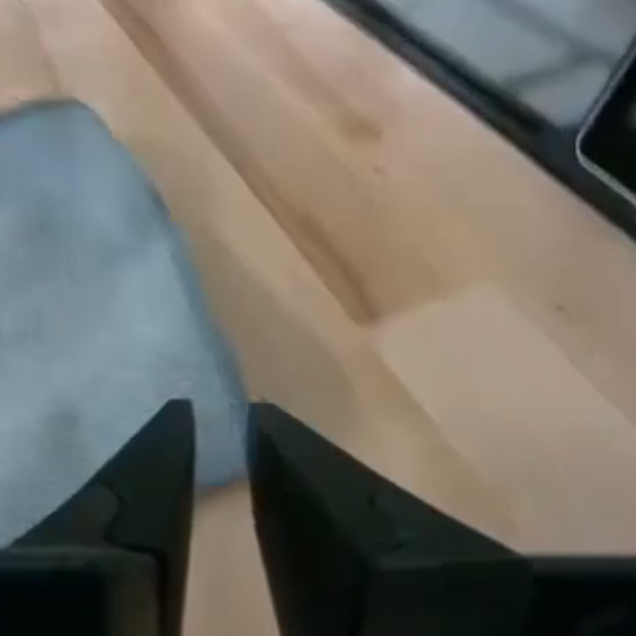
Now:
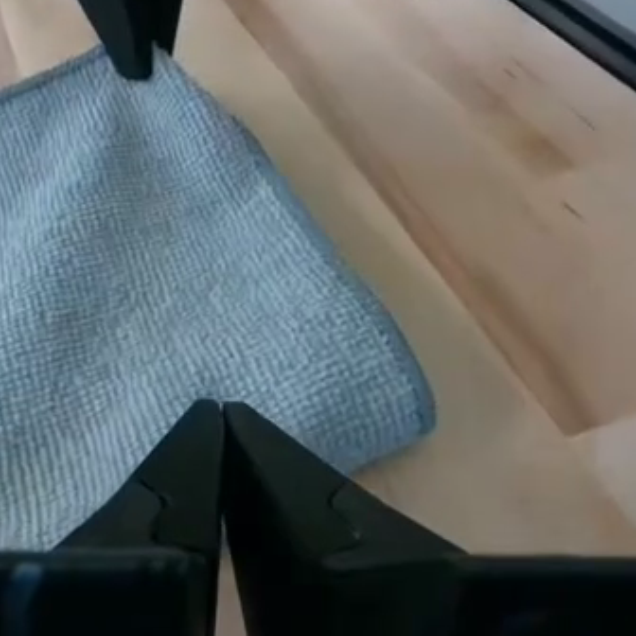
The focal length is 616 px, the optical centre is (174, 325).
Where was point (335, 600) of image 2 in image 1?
on the gripper
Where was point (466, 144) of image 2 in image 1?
[309, 140]
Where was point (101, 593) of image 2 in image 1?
on the gripper
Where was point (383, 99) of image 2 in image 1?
[246, 105]
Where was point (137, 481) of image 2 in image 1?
on the gripper
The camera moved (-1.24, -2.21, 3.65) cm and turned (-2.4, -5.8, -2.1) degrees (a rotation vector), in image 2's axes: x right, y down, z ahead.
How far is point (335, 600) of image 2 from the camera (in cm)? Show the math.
Same point in image 1: it moves with the camera, so can't triangulate
Depth ≈ 5.5 cm
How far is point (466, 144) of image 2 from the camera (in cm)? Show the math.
Same point in image 1: (309, 140)
Lens distortion: small
Without the rotation = (309, 140) rotated by (2.4, 5.8, 2.1) degrees = (386, 112)
Shift in x = 386 − 466 = -80 px
Pixels from centre = 386 − 174 = 212 px
Depth = (focal length × move right − pixels from centre × move ahead) / shift = (616 × (-1.24) − 212 × 3.65) / (-80) = (-763.84 − 773.8) / (-80) = -1537.64 / (-80) = 19.2 cm
